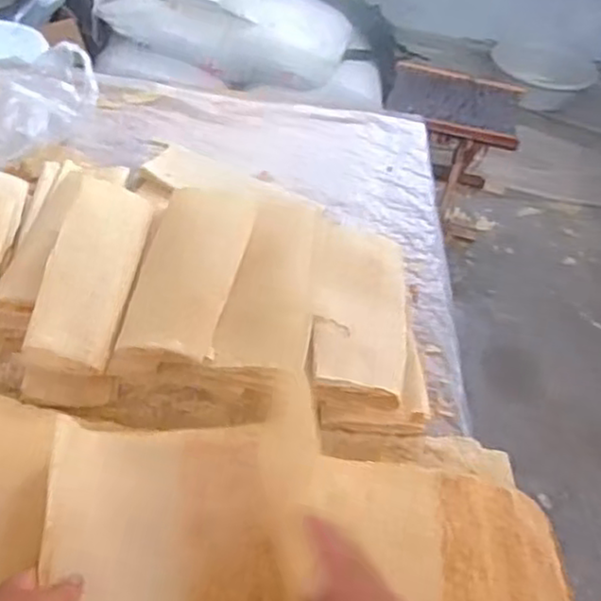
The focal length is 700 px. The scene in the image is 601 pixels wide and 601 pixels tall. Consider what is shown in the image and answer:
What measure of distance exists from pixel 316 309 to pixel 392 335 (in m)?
0.097

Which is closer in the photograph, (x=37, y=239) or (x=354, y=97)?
(x=37, y=239)

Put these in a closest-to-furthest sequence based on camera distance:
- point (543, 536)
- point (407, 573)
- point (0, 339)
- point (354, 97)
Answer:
point (407, 573) < point (543, 536) < point (0, 339) < point (354, 97)

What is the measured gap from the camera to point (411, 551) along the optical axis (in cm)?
67.4

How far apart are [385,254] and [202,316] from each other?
0.280m

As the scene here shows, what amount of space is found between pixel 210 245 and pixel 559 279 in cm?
116.8

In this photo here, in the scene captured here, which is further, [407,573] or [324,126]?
[324,126]

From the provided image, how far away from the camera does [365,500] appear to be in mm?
678

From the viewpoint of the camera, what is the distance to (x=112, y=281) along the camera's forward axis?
0.815m

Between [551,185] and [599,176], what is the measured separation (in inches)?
7.39

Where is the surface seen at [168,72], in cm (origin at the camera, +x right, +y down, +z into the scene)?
(-39.6, -68.0, 203.7)

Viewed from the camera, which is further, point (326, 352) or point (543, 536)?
point (326, 352)

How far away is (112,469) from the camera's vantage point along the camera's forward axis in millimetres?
635

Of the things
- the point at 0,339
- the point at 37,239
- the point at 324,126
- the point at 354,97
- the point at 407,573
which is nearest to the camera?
the point at 407,573

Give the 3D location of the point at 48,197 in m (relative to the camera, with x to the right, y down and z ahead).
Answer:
(-0.374, -0.154, 0.989)

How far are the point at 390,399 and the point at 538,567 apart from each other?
0.212m

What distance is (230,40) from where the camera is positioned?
2.013m

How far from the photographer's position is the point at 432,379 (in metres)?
0.879

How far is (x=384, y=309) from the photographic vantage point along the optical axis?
0.887 metres

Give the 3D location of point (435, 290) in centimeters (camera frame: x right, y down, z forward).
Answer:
(18.1, -1.3, 101.4)

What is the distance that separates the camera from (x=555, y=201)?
212.0 centimetres

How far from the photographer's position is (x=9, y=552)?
60.8 cm

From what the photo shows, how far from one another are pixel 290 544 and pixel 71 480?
22.1 centimetres
